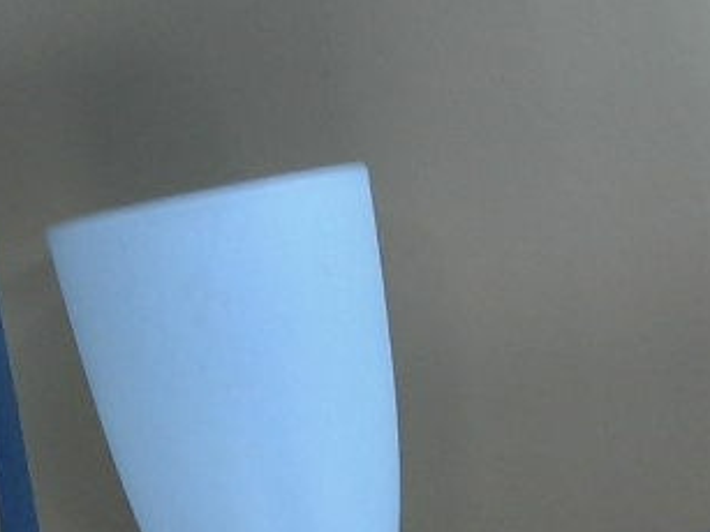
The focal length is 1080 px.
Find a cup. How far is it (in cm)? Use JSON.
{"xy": [227, 306], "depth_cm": 23.3}
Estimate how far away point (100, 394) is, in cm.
26.6
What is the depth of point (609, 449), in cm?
32.2
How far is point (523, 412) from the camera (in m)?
0.318
